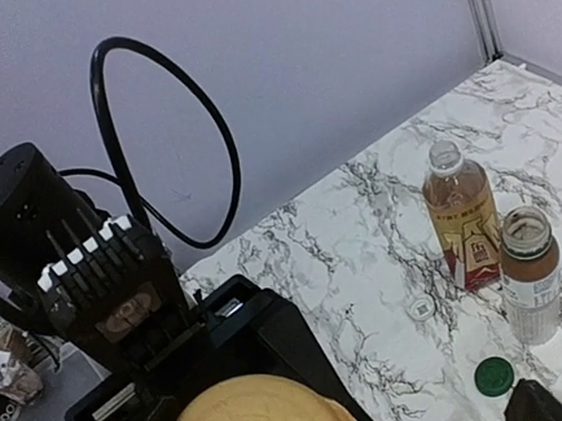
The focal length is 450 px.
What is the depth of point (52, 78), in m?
0.524
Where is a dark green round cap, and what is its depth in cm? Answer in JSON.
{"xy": [494, 373], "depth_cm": 39.5}
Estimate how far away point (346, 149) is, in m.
0.800
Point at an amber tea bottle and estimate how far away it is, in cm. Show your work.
Location: (456, 185)
Opposite edges: (433, 223), (494, 202)
Apparent size = sqrt((494 - 433)^2 + (223 - 202)^2) = 65 px
True size: about 6.3 cm
Depth = focal length * true size / apparent size = 450 * 6.3 / 65 = 43.6 cm
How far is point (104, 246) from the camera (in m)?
0.102
